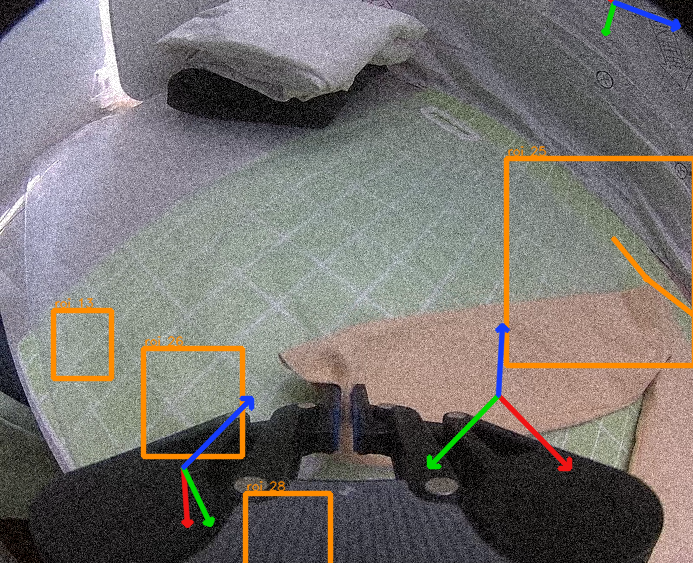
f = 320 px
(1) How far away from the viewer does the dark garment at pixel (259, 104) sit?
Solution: about 30.2 cm
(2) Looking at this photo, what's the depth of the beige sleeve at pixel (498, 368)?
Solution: about 20.2 cm
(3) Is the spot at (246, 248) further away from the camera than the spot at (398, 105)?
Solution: no
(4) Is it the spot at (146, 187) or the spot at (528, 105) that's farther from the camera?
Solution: the spot at (528, 105)
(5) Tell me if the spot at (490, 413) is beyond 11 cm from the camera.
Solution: yes
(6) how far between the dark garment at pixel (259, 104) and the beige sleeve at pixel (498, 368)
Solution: about 35.6 cm
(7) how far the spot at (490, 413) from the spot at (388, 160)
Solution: about 26.5 cm
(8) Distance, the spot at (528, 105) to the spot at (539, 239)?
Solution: about 30.4 cm
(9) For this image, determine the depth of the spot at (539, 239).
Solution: about 29.7 cm
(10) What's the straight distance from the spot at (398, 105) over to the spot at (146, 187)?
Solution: about 35.7 cm
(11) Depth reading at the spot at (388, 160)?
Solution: about 31.4 cm
